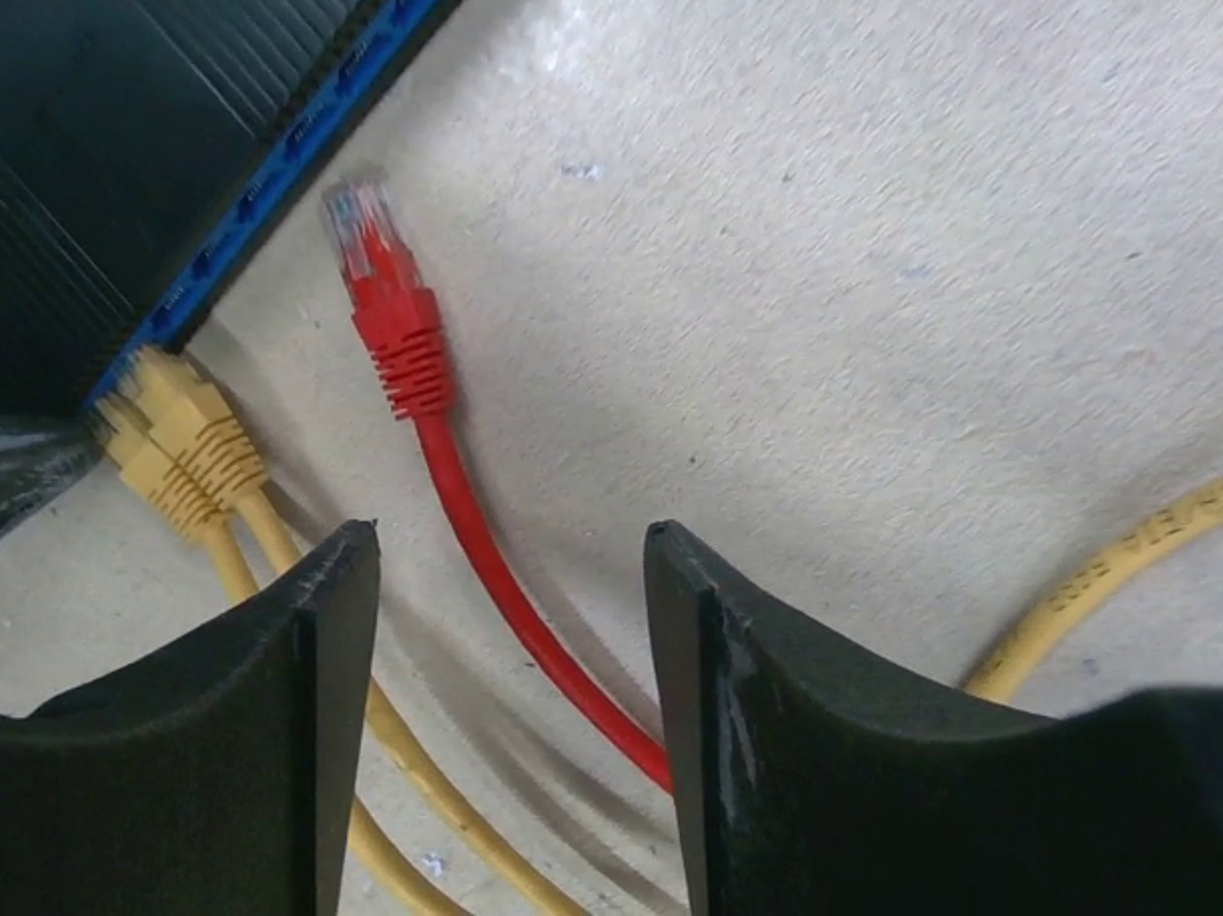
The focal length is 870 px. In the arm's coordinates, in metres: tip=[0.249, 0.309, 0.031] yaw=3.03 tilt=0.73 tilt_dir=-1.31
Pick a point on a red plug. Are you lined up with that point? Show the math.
Red plug: at (395, 313)
Where the gripper would land if lowered vertically: (549, 564)
Error right in the picture ≈ -0.025 m
Error up in the picture ≈ 0.049 m
Picture right, in the arm's axes = (cos(yaw), sin(yaw)) = (cos(3.03), sin(3.03)) = (-0.994, 0.111)
Picture up, in the arm's axes = (-sin(yaw), cos(yaw)) = (-0.111, -0.994)
Move = error right × picture right + error up × picture up = -0.025 × (-0.994, 0.111) + 0.049 × (-0.111, -0.994) = (0.019, -0.051) m
Target = tip + move = (0.249, 0.309) + (0.019, -0.051) = (0.268, 0.258) m
Distance to move = √(0.019² + (-0.051)²) = 0.054 m
Lined up (within 0.02 m)? 0.054 ≥ 0.02, so no
